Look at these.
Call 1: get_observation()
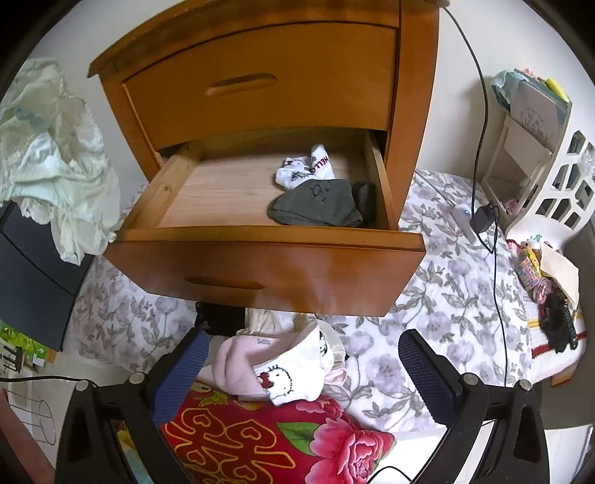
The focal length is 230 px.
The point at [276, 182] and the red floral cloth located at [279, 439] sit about 36.0 centimeters from each other.
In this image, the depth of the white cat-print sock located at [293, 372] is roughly 24.2 centimeters.
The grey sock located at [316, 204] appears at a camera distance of 29.5 centimeters.
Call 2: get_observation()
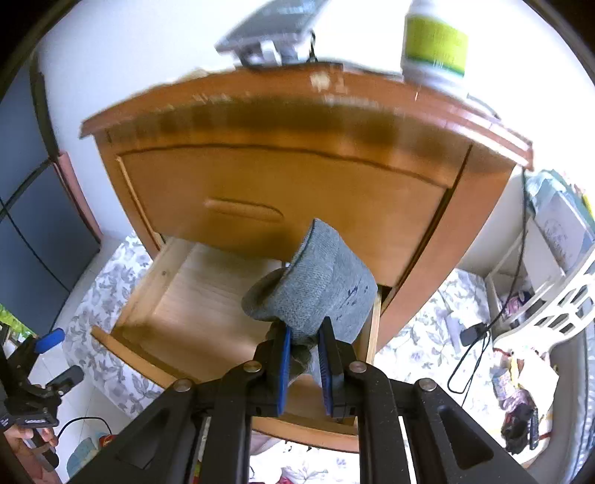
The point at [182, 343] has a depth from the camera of 30.9 centimeters.
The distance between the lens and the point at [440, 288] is 57.8 centimeters.
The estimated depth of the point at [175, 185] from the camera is 22.9 centimeters.
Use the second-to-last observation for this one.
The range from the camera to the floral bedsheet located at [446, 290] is 40.6 centimeters.
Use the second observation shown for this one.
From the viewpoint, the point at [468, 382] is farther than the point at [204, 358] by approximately 10.4 centimeters.
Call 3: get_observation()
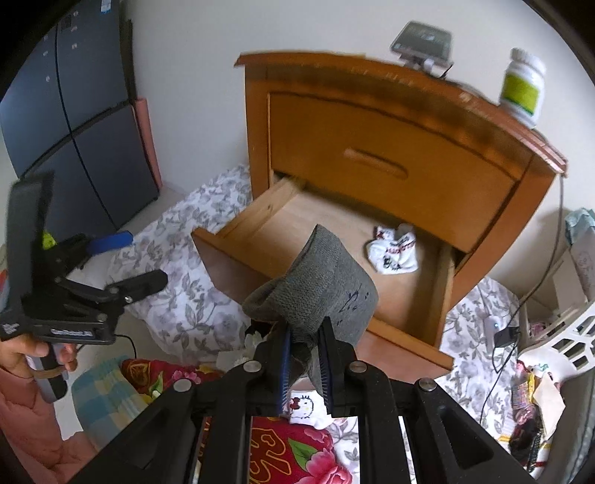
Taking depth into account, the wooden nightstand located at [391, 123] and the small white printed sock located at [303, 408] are 40.5 centimeters apart.
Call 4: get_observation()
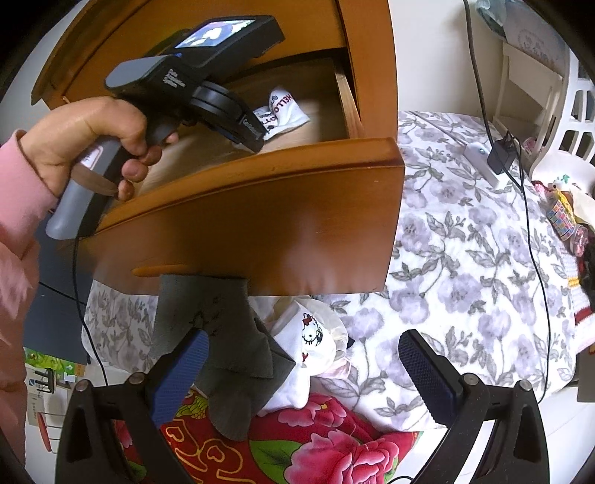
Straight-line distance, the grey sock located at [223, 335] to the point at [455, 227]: 37.6 centimeters.
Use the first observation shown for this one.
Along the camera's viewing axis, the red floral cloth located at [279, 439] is 18.2 centimeters out.
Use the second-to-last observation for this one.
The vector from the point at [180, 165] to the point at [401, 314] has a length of 150.1 centimeters.
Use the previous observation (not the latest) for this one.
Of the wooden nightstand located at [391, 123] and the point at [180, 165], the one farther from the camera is the point at [180, 165].
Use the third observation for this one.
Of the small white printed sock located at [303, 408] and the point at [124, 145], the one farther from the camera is the point at [124, 145].
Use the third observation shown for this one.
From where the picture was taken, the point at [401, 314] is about 33.9 centimeters away.
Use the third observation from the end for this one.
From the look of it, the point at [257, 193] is 21.3 centimeters from the camera.
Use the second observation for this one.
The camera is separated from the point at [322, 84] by 10.0 centimeters.
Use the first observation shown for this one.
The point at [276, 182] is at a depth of 36.0 centimeters.
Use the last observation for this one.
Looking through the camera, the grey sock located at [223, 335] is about 18.8 centimeters away.
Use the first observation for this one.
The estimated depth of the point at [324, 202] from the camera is 29.8 centimeters.
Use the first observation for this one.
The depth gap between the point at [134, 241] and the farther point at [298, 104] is 4.9 centimeters.
